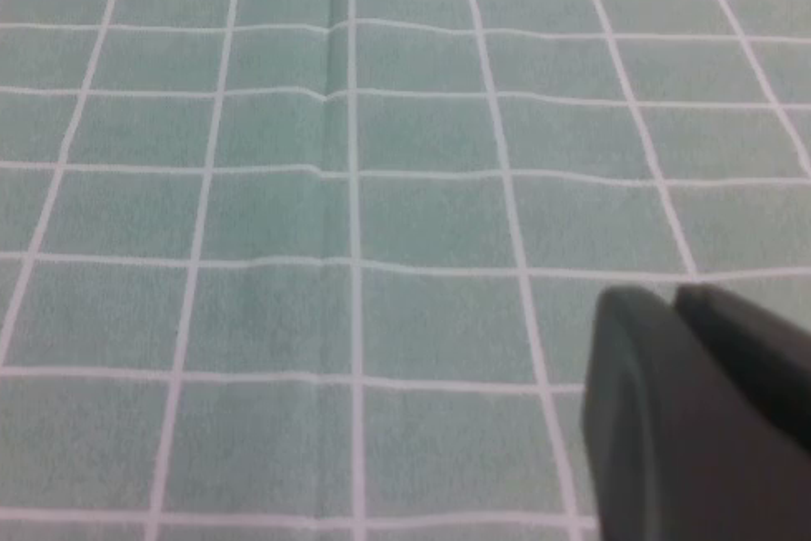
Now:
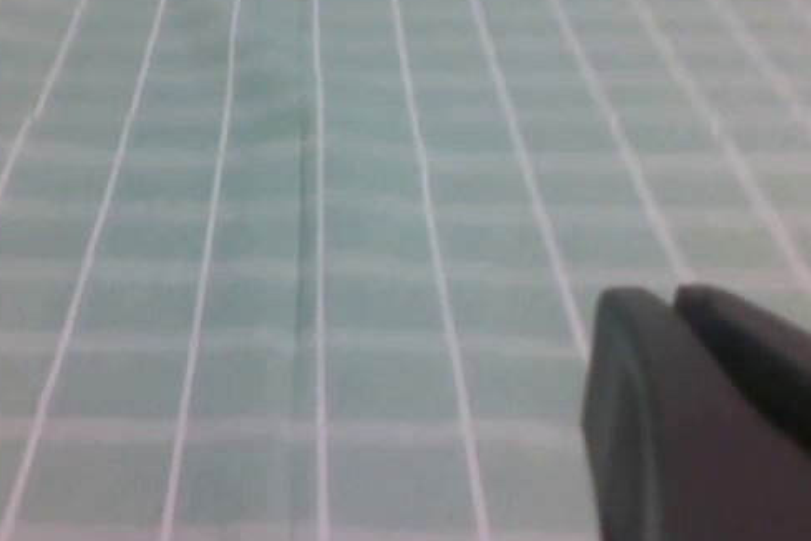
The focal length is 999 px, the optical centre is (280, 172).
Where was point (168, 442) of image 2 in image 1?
[190, 192]
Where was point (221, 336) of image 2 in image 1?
[245, 95]
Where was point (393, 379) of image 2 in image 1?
[425, 137]
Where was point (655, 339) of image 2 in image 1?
on the gripper
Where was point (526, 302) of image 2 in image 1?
[568, 66]
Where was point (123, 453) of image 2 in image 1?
[144, 202]
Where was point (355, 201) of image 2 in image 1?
out of view
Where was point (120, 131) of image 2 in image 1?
out of view
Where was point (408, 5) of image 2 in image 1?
out of view
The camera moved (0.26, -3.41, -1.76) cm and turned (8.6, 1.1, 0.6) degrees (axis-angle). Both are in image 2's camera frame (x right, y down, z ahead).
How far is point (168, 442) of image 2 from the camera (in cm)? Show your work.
Match in image 1: (190, 192)
Lens distortion: small
With the camera's turn undone = (190, 192) rotated by (-8.6, -1.1, -0.6) degrees = (170, 345)
Parallax in y = 345 - 442 = -97 px
Pixels from centre = 345 - 172 = 173 px
Depth = (focal length × move down - pixels from centre × move ahead) / parallax = (999 × (-3.41) - 173 × (-1.76)) / (-97) = (-3406.59 - (-304.48)) / (-97) = -3102.11 / (-97) = 32.0 cm
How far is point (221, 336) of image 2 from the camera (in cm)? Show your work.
Match in image 1: (245, 95)
Lens distortion: small
With the camera's turn undone = (245, 95) rotated by (-8.6, -1.1, -0.6) degrees = (226, 246)
Parallax in y = 246 - 336 = -90 px
Pixels from centre = 246 - 172 = 74 px
Depth = (focal length × move down - pixels from centre × move ahead) / parallax = (999 × (-3.41) - 74 × (-1.76)) / (-90) = (-3406.59 - (-130.24)) / (-90) = -3276.35 / (-90) = 36.4 cm
